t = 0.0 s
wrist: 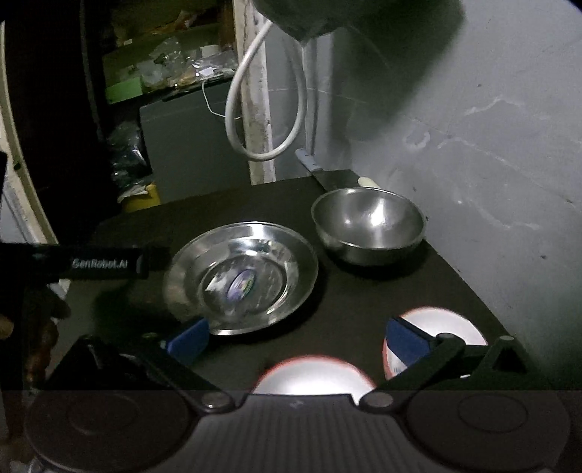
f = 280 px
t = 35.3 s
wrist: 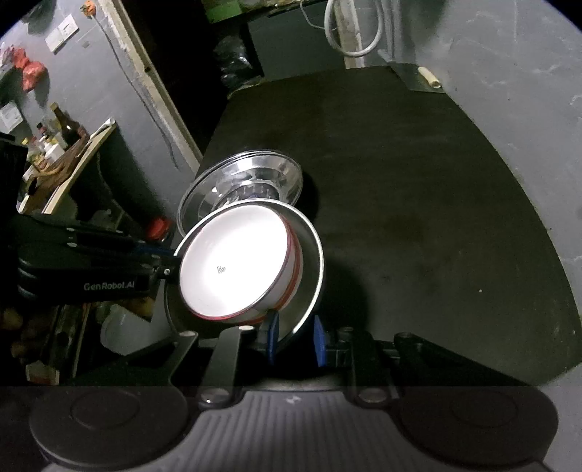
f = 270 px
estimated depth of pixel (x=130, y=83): 70.2 centimeters
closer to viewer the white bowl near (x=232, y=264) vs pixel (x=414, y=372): Pixel (x=414, y=372)
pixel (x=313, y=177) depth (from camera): 34.1 centimeters
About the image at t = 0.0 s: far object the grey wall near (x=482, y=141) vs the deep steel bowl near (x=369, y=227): The deep steel bowl
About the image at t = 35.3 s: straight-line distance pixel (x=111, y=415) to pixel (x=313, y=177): 33.4 centimeters
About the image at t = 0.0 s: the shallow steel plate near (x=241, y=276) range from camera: 28.5 centimeters
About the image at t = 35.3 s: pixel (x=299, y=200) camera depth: 32.3 centimeters
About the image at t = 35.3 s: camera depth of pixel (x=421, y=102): 40.0 centimeters
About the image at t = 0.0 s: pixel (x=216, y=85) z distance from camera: 87.4 centimeters
